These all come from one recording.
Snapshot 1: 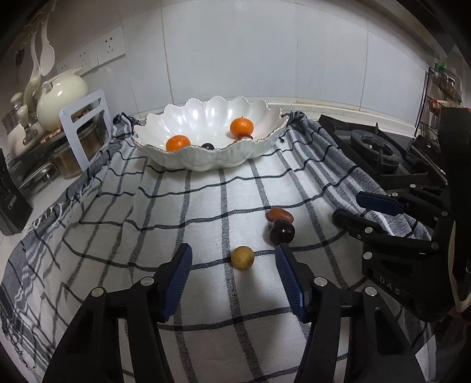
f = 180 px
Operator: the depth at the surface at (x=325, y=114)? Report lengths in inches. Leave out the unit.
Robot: 18.0
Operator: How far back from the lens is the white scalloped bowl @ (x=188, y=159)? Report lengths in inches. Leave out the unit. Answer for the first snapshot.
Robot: 8.8
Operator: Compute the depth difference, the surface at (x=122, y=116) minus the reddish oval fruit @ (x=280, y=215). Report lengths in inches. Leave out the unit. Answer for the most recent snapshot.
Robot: 6.7
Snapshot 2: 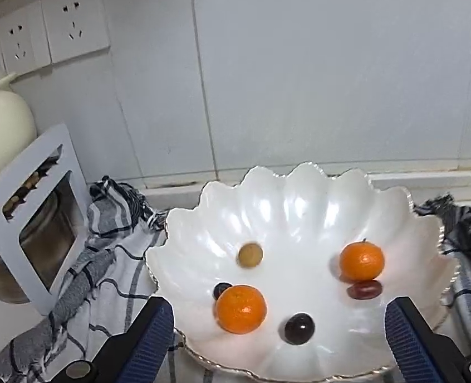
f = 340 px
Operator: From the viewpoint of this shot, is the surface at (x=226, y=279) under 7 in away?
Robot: no
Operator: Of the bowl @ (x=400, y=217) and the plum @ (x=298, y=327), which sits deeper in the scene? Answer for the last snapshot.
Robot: bowl
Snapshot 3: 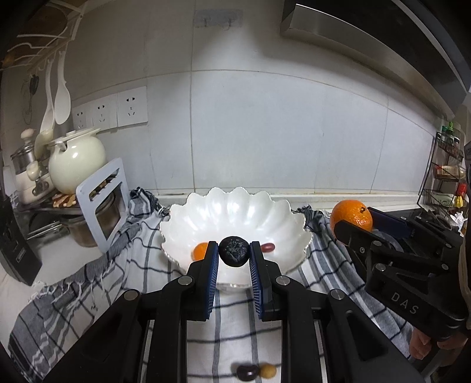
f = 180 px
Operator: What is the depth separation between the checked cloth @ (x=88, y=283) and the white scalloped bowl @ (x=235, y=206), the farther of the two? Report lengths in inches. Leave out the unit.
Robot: 8.3
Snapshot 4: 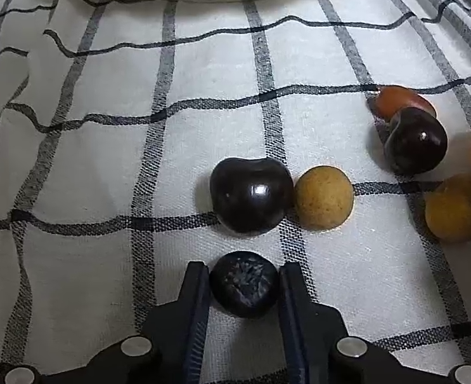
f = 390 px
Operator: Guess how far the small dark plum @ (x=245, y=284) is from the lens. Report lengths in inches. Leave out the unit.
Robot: 4.7
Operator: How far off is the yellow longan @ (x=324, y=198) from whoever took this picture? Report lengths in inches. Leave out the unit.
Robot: 5.2
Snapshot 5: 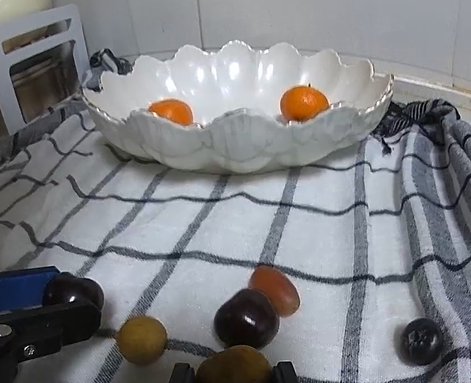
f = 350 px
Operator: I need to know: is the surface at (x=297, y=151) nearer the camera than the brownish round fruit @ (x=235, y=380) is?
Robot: no
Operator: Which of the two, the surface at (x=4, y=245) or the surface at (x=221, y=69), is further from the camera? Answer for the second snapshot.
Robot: surface at (x=221, y=69)
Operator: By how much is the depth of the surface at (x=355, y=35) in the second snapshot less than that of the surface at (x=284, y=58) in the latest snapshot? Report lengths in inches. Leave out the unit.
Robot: 3.1
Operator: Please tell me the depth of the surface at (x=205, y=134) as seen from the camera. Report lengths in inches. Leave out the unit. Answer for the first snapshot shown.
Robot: 14.8
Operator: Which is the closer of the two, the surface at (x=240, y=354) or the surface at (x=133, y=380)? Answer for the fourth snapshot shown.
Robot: surface at (x=133, y=380)
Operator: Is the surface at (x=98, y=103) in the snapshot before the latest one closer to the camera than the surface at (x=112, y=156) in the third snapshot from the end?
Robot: yes
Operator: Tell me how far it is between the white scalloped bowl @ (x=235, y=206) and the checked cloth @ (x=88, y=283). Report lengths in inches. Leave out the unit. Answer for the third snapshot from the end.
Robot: 15.2
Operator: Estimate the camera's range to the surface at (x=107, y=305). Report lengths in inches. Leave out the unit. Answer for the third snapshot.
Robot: 8.5
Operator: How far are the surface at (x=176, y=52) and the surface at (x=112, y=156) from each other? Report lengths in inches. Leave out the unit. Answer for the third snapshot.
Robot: 12.4
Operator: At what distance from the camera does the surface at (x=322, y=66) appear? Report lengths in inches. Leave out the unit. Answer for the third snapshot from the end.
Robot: 12.7
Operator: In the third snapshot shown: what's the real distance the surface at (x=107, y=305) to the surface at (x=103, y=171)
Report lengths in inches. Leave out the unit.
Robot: 10.4
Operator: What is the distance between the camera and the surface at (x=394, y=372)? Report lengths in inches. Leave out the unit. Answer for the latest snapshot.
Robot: 5.2
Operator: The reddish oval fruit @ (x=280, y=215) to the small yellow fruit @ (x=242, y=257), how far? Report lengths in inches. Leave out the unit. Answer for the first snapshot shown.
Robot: 2.7
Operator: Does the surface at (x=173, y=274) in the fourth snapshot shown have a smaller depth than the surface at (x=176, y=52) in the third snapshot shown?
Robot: yes
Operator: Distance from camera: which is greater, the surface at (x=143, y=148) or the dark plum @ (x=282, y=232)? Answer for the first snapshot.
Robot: surface at (x=143, y=148)
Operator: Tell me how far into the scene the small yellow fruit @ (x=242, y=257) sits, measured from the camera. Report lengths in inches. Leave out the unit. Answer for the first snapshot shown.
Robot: 6.3
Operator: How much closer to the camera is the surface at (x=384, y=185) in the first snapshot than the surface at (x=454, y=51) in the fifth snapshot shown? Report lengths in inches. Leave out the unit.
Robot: 6.9
